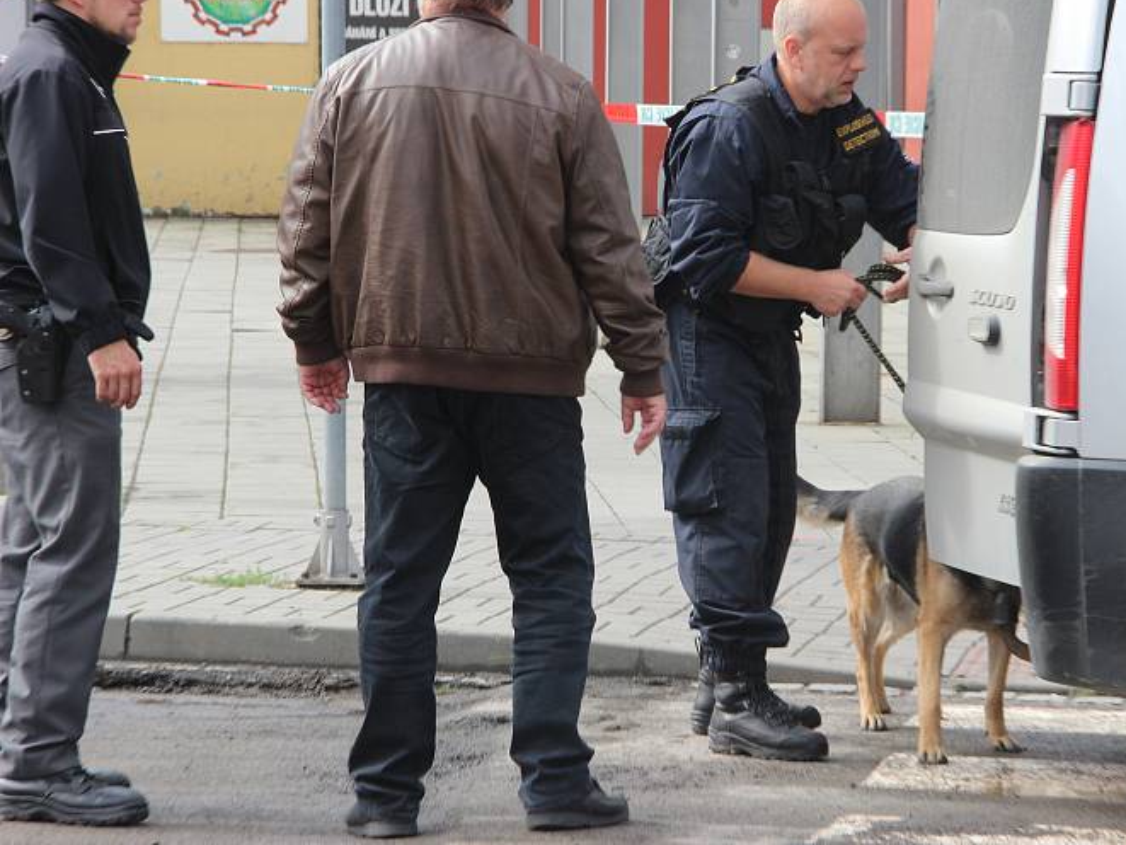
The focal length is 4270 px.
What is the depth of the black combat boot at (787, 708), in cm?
1092.2
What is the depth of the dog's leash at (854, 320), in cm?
1089.8
